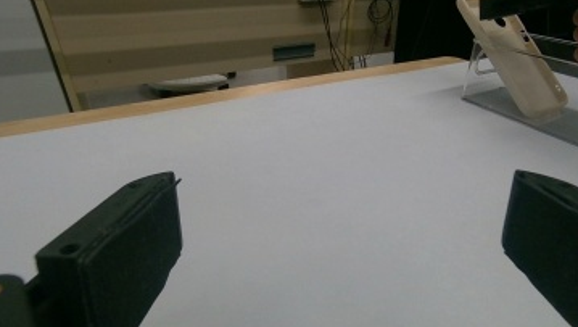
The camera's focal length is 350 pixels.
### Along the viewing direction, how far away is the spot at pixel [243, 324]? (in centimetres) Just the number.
16.9

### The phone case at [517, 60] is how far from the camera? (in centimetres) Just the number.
38.1

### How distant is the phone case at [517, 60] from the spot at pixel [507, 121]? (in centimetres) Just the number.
7.2

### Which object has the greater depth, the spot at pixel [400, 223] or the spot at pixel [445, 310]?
spot at pixel [400, 223]

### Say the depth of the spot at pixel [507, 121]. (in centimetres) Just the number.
37.5

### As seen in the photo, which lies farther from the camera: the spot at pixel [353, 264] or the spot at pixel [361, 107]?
spot at pixel [361, 107]

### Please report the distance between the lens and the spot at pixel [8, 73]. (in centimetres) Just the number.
113.6

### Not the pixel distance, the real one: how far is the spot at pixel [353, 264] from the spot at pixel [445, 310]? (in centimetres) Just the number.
5.2

